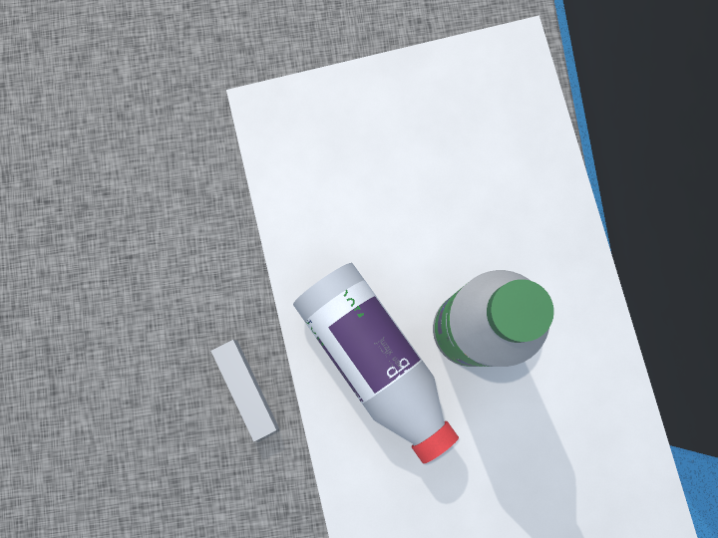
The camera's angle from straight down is 8°.
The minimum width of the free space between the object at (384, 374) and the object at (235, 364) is 5.0 centimetres.
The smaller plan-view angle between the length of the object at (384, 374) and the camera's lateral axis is 55°.
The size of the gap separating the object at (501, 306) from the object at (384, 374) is 1.6 centimetres.
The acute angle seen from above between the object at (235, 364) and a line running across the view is 63°.
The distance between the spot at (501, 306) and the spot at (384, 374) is 13.4 centimetres.
